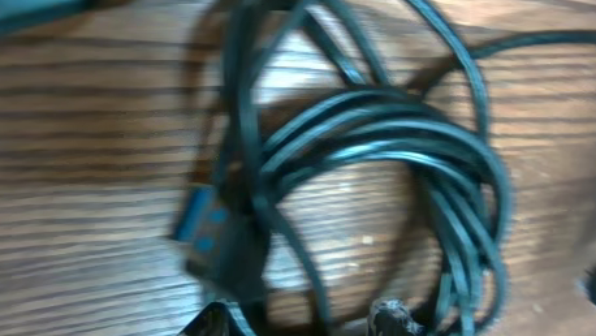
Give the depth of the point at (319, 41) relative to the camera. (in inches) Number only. 4.9
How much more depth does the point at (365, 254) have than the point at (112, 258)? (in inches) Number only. 1.0
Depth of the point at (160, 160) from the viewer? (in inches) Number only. 4.7
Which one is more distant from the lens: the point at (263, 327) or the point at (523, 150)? point at (523, 150)
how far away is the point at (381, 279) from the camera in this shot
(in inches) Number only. 6.1
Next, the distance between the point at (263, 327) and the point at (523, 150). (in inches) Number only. 4.5
